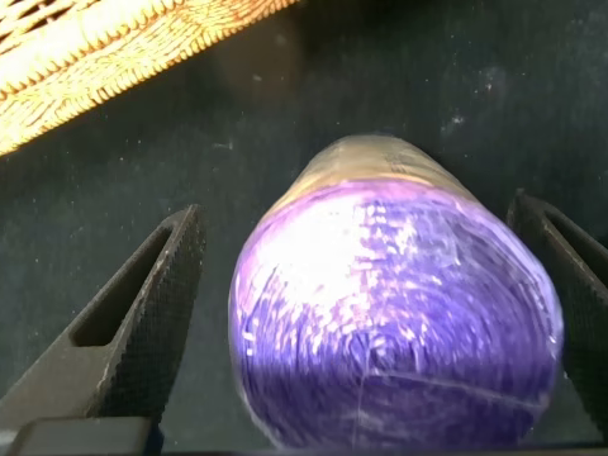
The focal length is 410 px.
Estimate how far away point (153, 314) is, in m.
0.087
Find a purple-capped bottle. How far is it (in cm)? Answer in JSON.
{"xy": [394, 317], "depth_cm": 6.4}
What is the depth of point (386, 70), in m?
0.157
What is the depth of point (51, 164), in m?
0.180
